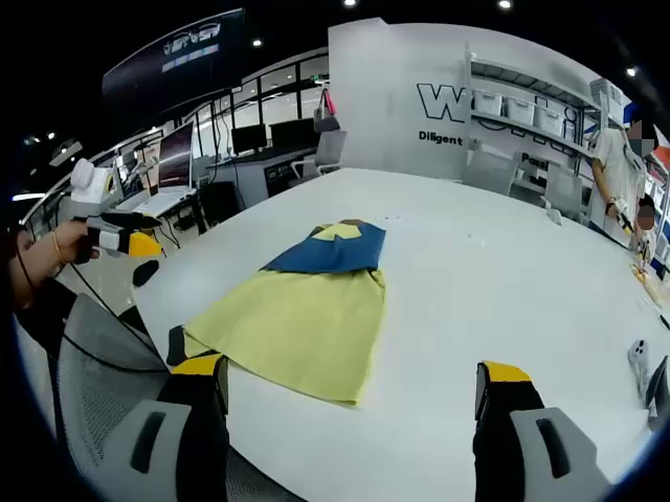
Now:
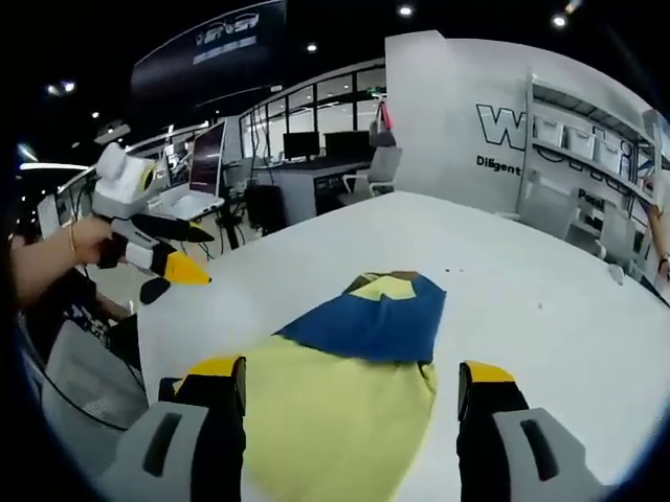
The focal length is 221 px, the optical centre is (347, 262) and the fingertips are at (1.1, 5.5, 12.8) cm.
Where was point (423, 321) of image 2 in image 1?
[368, 246]
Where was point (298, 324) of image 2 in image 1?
[277, 260]
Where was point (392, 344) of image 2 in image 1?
[347, 261]
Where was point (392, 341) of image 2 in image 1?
[346, 260]
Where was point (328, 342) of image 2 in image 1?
[301, 266]
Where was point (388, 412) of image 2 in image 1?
[352, 303]
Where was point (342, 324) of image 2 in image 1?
[310, 255]
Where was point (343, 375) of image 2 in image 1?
[315, 285]
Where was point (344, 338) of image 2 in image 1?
[312, 262]
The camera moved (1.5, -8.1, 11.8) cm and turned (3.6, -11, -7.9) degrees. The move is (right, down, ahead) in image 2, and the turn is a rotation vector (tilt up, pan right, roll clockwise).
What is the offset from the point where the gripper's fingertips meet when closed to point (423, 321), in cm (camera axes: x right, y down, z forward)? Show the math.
In image 1: (368, 246)
Lens distortion: too large to triangulate
Depth ≈ 31.6 cm
Right of the camera ≈ 11.7 cm
Down from the camera ≈ 9.1 cm
Offset = (right, down, depth) - fingertips = (11.7, 9.1, 31.6) - (1.1, 5.5, 12.8) = (10.6, 3.6, 18.8) cm
Would closing now pinch that exact spot? no
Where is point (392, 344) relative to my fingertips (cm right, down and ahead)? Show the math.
In image 1: (347, 261)
Lens distortion: too large to triangulate
Depth ≈ 27.6 cm
Right of the camera ≈ 6.0 cm
Down from the camera ≈ 11.0 cm
Offset = (right, down, depth) - fingertips = (6.0, 11.0, 27.6) - (1.1, 5.5, 12.8) = (4.9, 5.5, 14.8) cm
Would closing now pinch that exact spot? no
